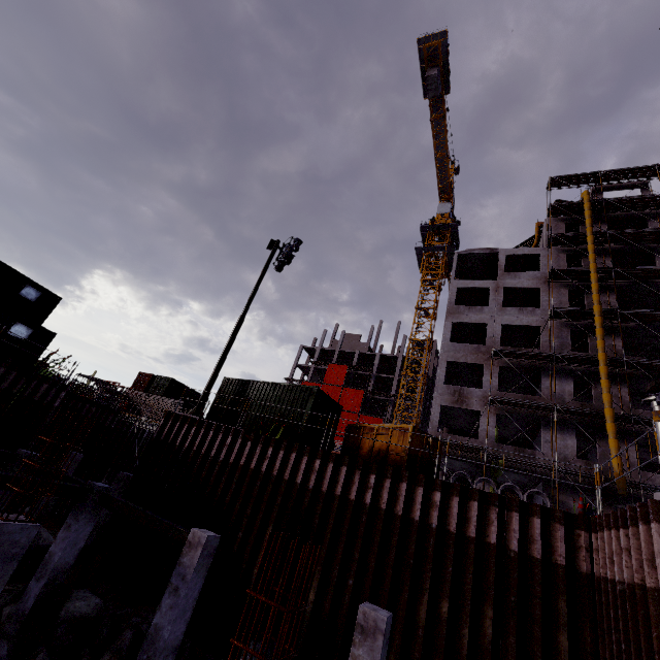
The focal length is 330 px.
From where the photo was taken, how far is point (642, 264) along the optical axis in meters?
29.3

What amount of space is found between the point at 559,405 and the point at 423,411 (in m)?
36.0

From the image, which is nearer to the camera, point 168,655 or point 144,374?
point 168,655

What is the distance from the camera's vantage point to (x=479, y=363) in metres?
27.3

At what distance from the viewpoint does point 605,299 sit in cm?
2648

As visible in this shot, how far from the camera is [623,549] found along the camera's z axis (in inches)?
248

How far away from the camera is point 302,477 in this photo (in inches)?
448

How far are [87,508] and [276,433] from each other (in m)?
6.70

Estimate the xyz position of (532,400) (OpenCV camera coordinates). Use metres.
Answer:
(15.03, 5.24, 24.48)

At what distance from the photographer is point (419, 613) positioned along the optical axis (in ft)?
27.9

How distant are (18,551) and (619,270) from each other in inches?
1379

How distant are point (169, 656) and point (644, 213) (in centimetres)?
4229

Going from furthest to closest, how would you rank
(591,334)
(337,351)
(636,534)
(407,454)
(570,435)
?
(337,351) > (591,334) > (570,435) > (407,454) > (636,534)

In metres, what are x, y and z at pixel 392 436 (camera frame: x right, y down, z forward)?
(2.34, 4.00, 12.37)

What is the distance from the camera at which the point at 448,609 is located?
27.3ft

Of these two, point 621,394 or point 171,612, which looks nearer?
point 171,612

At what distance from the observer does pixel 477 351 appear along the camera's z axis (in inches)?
1099

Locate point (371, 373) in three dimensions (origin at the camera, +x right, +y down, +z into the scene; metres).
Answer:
(7.27, 7.63, 57.47)

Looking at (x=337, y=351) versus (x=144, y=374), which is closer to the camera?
(x=144, y=374)

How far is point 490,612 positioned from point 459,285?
91.4ft

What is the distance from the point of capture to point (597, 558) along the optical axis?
7.73m

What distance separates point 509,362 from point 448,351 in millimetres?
4809

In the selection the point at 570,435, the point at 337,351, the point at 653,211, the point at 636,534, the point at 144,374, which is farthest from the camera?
the point at 337,351
